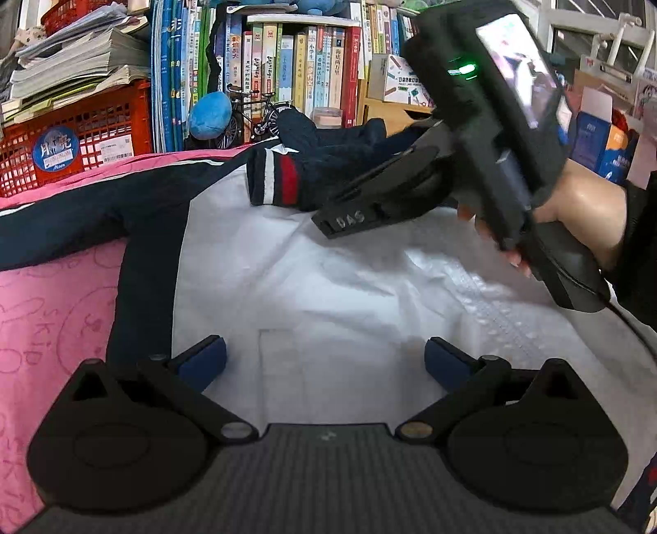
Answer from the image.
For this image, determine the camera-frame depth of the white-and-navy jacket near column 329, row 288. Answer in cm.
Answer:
around 17 cm
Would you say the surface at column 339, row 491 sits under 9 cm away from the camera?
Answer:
yes
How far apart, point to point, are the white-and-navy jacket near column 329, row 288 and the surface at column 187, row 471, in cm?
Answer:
around 14 cm
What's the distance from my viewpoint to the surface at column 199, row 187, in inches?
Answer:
around 11 in
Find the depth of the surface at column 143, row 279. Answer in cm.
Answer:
around 17 cm
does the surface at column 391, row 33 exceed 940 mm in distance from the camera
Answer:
no
